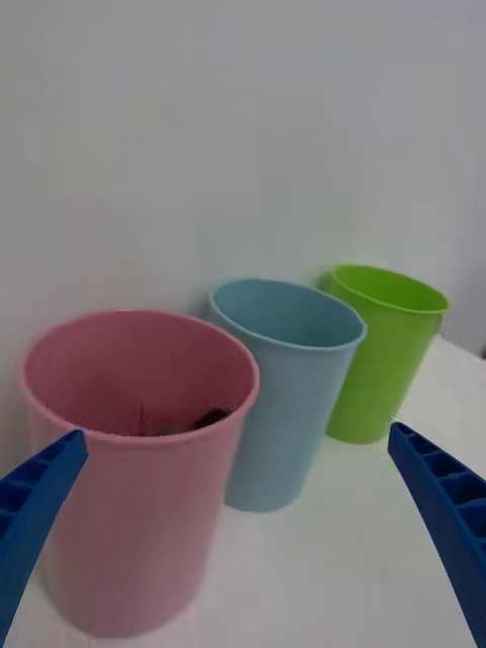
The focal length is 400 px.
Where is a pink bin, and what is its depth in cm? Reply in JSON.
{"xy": [133, 476], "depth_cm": 23.1}
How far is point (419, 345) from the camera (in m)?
0.519
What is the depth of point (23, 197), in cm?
29.4
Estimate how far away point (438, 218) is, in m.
0.746
